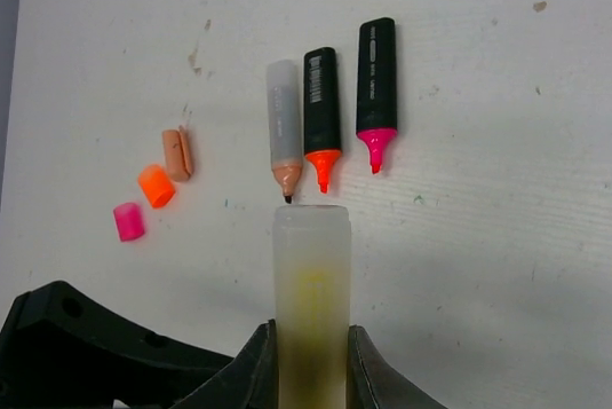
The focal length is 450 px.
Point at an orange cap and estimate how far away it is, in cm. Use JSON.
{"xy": [156, 186], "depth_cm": 38.5}
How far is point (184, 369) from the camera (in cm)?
16.3
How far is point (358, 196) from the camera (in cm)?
30.6
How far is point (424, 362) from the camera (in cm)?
28.5
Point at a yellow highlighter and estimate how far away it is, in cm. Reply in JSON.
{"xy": [311, 235], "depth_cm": 13.8}
